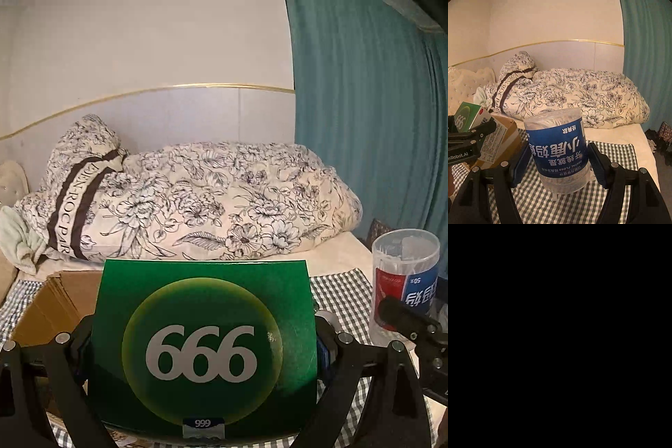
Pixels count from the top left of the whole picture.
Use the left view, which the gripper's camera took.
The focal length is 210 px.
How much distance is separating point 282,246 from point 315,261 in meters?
0.116

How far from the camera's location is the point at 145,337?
65 mm

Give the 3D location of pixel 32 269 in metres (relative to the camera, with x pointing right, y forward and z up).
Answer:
(-0.644, 0.492, -0.145)

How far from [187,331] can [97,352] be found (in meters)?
0.038

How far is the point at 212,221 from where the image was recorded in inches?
21.97

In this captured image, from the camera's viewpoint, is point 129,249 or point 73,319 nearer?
point 73,319

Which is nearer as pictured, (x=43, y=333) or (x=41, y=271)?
(x=43, y=333)

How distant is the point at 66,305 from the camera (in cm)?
33.7

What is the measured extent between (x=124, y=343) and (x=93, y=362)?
1.7cm

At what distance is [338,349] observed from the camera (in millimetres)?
65

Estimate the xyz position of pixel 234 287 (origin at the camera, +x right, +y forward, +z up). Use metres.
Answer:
(0.004, 0.078, -0.024)

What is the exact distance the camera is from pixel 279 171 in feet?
2.369

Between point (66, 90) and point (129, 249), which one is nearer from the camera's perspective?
point (129, 249)

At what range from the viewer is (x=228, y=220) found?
572 millimetres

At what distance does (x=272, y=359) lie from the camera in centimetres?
6.4

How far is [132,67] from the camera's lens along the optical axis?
897 mm

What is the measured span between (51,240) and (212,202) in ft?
1.623
